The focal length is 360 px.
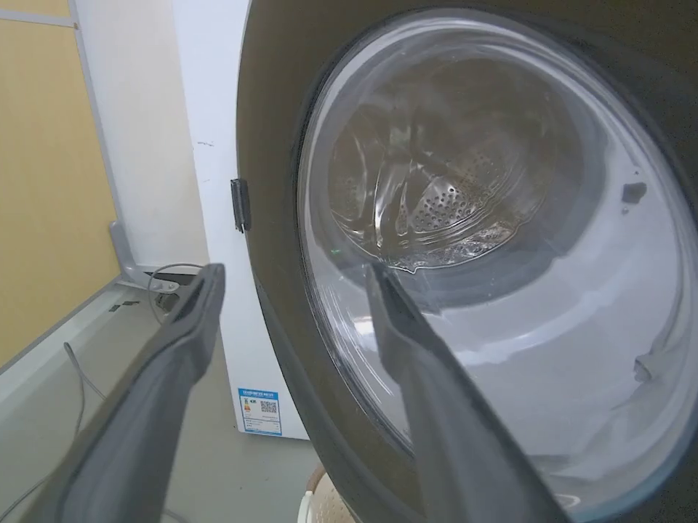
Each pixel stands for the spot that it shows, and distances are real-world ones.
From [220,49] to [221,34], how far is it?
0.014 meters

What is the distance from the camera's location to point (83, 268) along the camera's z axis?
0.878m

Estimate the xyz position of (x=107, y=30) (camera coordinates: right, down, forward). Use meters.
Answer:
(-0.601, -0.583, 0.781)

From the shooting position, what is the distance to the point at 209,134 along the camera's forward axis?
0.385m

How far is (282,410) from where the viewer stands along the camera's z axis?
59.0cm

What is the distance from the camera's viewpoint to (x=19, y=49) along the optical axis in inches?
24.95

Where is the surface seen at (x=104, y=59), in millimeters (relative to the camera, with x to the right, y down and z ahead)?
(-629, -523, 811)

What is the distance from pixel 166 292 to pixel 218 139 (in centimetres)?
78.3

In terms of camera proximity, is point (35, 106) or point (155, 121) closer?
point (35, 106)

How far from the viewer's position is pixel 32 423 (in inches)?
25.36

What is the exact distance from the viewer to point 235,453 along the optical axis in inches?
24.55

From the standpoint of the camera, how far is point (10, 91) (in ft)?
2.062

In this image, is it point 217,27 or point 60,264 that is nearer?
point 217,27

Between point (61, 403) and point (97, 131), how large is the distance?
2.287 ft

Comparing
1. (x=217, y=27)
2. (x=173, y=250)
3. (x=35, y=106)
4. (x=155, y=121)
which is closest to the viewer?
(x=217, y=27)

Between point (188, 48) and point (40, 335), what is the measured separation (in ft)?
2.701

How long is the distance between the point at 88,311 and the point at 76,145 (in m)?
0.460

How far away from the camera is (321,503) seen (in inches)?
17.06

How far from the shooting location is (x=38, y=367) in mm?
766

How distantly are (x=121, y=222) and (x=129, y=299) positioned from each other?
9.81 inches

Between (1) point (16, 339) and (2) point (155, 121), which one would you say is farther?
(2) point (155, 121)

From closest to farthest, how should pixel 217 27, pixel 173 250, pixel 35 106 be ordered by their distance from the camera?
1. pixel 217 27
2. pixel 35 106
3. pixel 173 250

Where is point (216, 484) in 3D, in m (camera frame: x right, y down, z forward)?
(-0.222, 0.376, 0.572)
